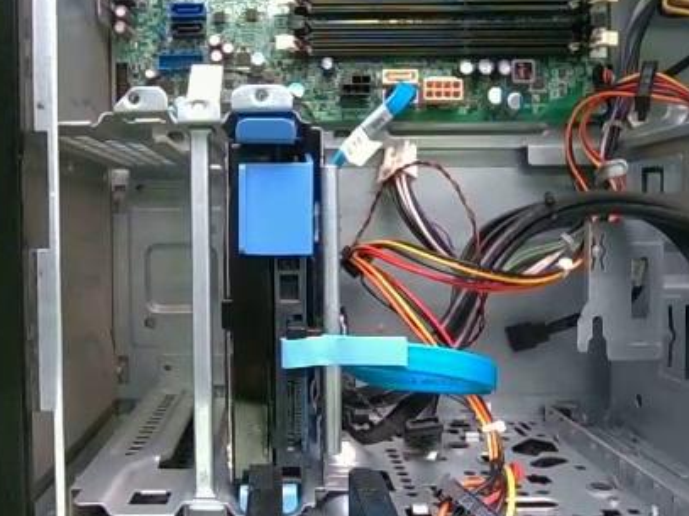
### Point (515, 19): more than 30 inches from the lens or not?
Nope.

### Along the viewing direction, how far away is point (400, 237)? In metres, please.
The range from the camera to point (400, 237) is 0.348 metres.

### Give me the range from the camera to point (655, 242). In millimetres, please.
The z-distance from the camera to point (655, 242) is 303 millimetres.

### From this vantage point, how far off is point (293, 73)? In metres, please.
The camera is separated from point (293, 73) by 0.327 metres.

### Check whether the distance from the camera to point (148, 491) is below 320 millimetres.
Yep.

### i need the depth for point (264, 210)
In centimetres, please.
In camera coordinates, point (264, 210) has a depth of 18.9 centimetres.

